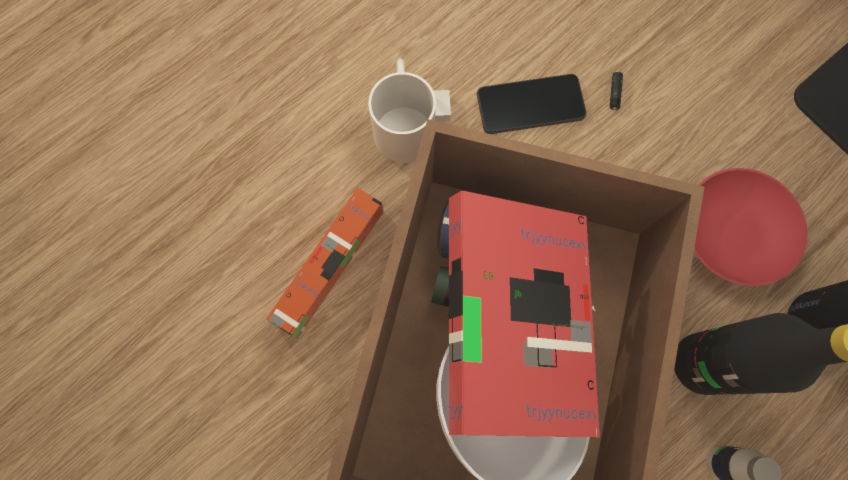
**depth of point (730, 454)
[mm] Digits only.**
741

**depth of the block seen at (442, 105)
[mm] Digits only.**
877

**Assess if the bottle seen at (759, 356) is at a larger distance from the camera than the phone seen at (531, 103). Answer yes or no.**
no

